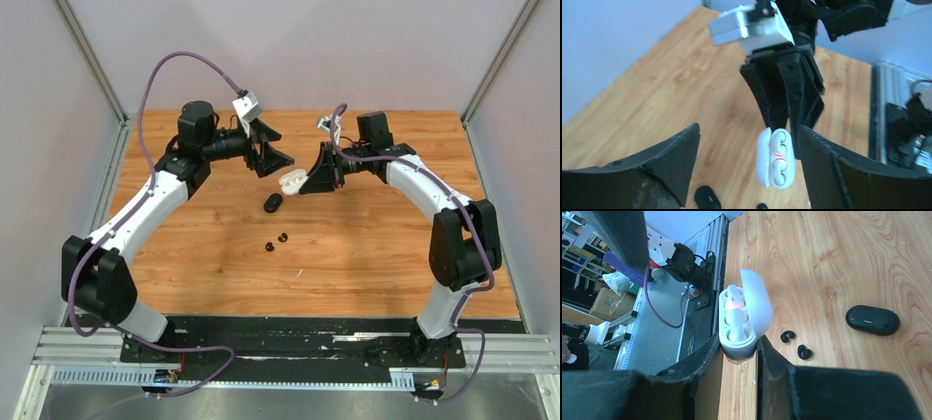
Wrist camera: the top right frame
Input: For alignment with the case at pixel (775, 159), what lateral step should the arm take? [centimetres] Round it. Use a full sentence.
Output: For the fingers to line up with the case at pixel (775, 159), the hand should shift 3cm right.
